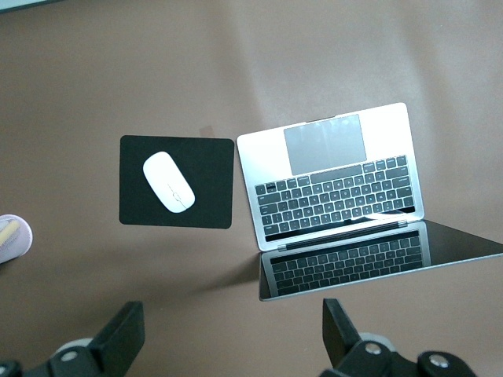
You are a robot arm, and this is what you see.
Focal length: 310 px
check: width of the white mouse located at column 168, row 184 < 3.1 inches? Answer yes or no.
yes
